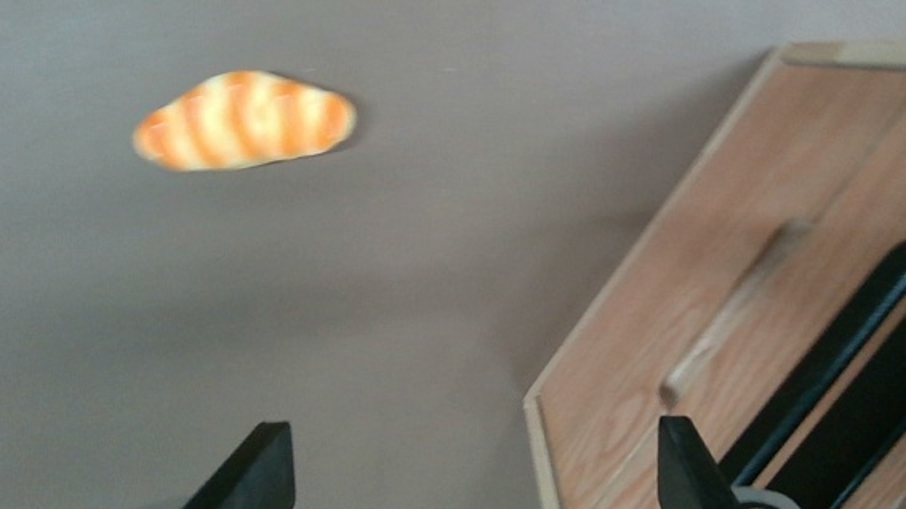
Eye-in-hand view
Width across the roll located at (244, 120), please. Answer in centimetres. 6.3
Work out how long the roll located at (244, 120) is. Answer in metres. 0.138
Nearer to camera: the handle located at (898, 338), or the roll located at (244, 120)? handle
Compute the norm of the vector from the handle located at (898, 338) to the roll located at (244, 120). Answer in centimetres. 36.9
